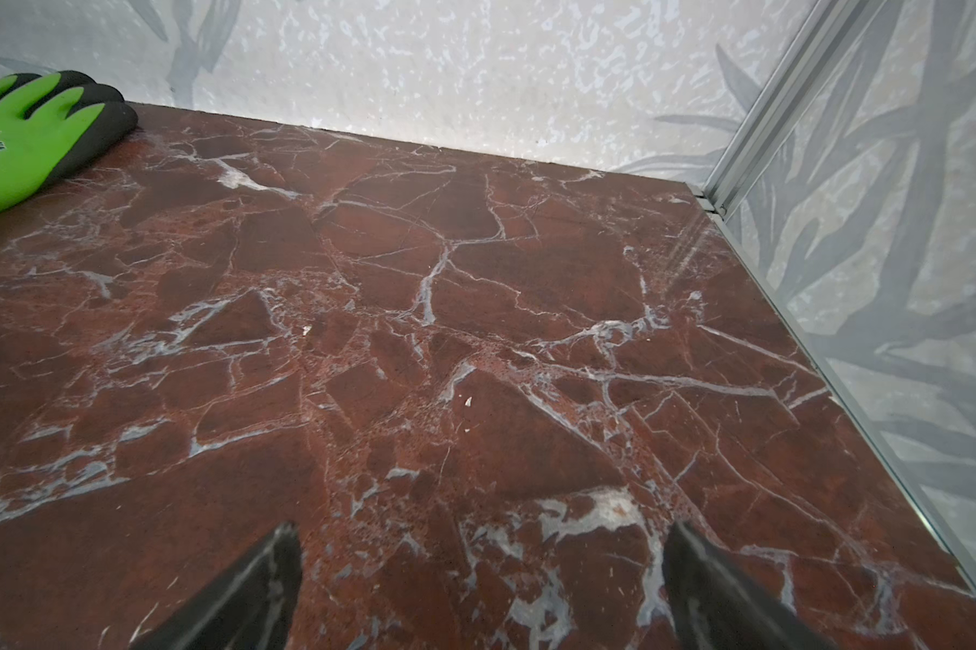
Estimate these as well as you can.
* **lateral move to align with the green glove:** Left 32.3 cm.
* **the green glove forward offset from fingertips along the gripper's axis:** 24.2 cm.
